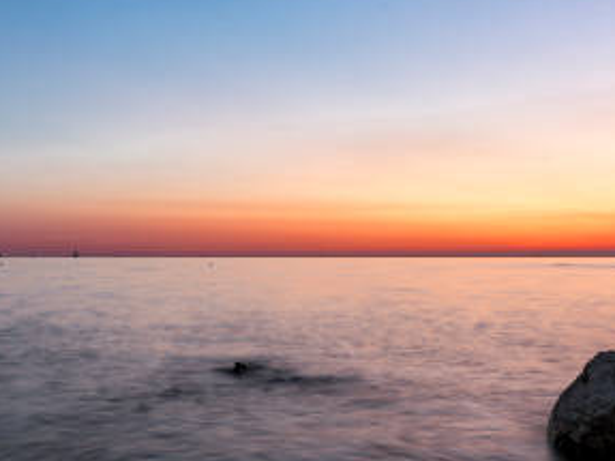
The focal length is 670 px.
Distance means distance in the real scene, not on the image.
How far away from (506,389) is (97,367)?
14087 mm

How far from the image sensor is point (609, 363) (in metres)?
13.6

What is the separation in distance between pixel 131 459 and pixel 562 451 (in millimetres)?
8480

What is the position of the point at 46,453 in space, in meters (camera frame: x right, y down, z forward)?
(-5.23, 4.47, 12.74)

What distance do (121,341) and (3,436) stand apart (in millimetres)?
17511

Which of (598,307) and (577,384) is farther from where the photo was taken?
(598,307)

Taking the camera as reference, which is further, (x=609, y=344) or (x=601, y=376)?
(x=609, y=344)

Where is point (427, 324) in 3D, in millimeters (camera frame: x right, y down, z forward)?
(7220, 5859, 41191)

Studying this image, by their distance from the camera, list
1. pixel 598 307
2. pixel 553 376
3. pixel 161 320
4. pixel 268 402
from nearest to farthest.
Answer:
pixel 268 402, pixel 553 376, pixel 161 320, pixel 598 307

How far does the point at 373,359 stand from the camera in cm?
2707

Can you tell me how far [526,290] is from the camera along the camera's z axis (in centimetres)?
8030

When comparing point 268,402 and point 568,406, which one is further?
point 268,402

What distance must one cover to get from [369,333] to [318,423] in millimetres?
20638

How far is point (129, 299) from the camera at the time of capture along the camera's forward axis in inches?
2424

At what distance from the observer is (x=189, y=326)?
38.5 metres

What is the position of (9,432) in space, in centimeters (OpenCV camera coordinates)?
(-673, 456, 1435)

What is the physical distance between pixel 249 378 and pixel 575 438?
1140 cm

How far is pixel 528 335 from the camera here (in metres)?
35.7

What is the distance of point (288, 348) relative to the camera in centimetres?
3018

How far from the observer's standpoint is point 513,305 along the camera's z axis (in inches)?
2254

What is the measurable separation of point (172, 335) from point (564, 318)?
26.6 metres

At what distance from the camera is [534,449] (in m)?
13.8

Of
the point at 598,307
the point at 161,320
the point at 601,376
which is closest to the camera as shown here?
the point at 601,376
